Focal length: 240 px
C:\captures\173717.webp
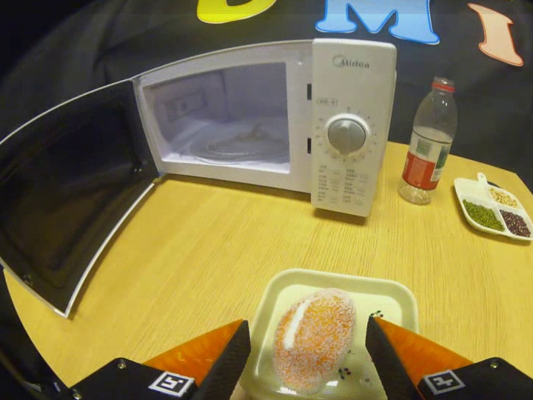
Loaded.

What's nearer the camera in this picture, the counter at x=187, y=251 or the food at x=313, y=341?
the food

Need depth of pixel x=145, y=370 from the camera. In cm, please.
7 centimetres

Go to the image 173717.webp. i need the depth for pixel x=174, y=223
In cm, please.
35 centimetres

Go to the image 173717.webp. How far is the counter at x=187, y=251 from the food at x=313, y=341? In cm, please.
21 centimetres

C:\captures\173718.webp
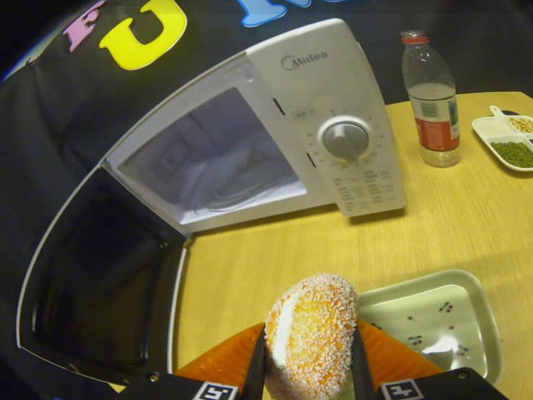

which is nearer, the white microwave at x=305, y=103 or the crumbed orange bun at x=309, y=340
the crumbed orange bun

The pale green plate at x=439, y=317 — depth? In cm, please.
15 centimetres

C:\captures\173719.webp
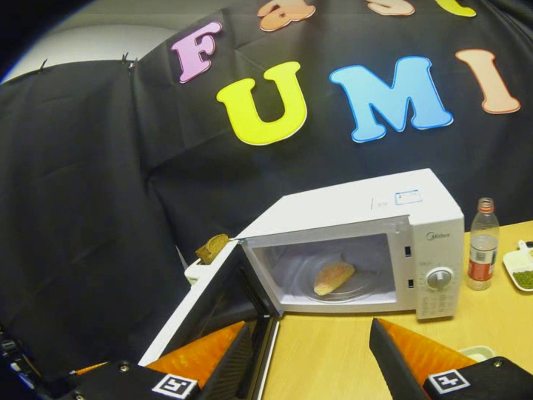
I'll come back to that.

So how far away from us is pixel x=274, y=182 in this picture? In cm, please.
86 centimetres

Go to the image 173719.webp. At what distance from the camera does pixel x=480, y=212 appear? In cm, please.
30 centimetres

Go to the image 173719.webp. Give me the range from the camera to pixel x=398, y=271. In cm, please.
35 centimetres

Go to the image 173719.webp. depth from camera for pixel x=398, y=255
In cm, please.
34 centimetres

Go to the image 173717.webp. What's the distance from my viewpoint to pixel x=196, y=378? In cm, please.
7 centimetres

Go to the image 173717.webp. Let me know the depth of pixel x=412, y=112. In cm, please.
50 centimetres

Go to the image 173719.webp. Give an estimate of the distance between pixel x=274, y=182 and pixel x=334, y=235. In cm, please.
51 centimetres

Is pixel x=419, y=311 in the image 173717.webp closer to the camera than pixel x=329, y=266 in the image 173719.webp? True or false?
true

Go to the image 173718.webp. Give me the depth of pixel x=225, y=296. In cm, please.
31 centimetres

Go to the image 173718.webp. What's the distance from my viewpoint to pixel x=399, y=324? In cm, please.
16 centimetres

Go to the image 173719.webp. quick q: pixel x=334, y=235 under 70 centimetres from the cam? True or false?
true

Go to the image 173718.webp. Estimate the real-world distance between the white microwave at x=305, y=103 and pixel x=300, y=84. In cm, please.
2 centimetres

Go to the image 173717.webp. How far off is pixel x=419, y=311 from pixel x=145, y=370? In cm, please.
24 centimetres

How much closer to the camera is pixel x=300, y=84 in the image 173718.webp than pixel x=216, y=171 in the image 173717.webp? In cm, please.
24 centimetres

